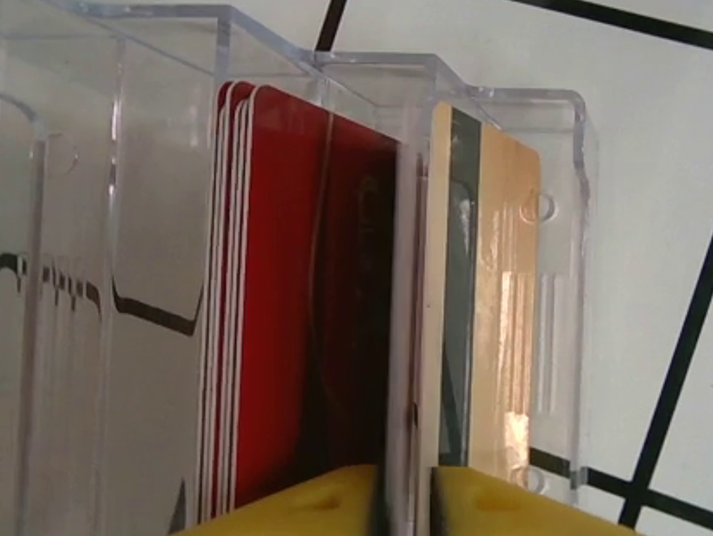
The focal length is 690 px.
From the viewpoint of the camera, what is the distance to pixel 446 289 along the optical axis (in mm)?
107

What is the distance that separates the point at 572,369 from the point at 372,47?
0.288ft

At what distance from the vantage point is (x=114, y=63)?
0.18 meters

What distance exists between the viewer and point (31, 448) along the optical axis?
0.599 feet

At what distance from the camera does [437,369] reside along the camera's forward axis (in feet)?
0.34

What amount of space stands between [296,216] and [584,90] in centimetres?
8.6

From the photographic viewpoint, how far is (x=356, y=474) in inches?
3.43

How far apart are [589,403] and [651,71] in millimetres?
75

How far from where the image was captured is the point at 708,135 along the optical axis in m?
0.14

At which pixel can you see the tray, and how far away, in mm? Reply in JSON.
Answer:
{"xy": [56, 178], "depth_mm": 182}

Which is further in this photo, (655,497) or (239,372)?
(655,497)

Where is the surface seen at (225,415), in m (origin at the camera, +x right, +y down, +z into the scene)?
(-0.016, 0.018, 0.087)

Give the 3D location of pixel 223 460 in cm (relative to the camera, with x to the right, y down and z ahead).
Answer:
(-1.6, 2.4, 8.7)

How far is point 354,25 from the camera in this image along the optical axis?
0.534ft

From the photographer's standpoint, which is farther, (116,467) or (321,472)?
(116,467)

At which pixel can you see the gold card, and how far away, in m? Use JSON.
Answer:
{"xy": [511, 298], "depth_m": 0.134}

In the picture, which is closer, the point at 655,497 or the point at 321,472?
the point at 321,472

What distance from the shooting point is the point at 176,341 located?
0.17 meters
